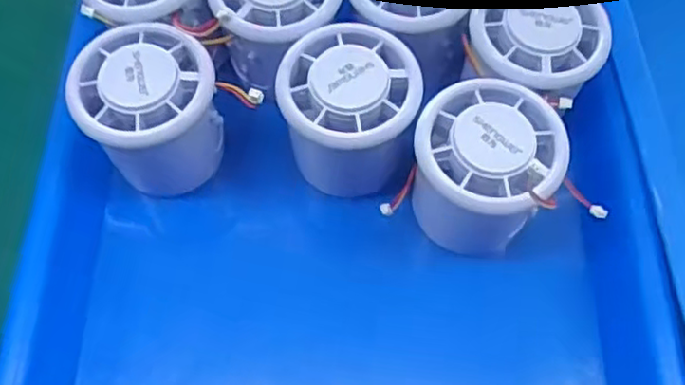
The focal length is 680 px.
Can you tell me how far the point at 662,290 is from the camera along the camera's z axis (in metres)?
0.26

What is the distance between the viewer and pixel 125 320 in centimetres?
28.4

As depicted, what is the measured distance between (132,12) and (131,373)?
145mm

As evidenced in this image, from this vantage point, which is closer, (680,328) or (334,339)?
(680,328)

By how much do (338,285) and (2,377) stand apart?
0.13 meters

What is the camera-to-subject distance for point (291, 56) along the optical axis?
0.27m

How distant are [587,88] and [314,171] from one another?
0.415 feet

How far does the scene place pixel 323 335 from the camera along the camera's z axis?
0.29 m

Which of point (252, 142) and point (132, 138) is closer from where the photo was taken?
point (132, 138)

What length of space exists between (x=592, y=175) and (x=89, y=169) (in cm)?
21.5

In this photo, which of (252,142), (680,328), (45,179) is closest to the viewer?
(680,328)

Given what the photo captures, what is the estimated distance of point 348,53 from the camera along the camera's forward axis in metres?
0.27

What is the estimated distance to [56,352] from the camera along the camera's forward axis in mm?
266

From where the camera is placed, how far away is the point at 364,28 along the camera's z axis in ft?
0.91

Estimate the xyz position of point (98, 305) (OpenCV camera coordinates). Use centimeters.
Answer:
(-10.1, 4.7, 28.4)

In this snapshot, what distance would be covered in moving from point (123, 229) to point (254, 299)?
6.5 cm

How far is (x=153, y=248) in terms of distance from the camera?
0.30 metres

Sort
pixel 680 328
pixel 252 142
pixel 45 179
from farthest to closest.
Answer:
pixel 252 142 > pixel 45 179 > pixel 680 328

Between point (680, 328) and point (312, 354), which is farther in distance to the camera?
point (312, 354)

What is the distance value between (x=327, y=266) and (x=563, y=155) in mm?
111

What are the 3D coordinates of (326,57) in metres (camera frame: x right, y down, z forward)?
(-0.006, -0.053, 0.270)

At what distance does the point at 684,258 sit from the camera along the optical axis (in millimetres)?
517

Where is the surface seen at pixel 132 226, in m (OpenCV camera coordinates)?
(-0.092, 0.015, 0.301)
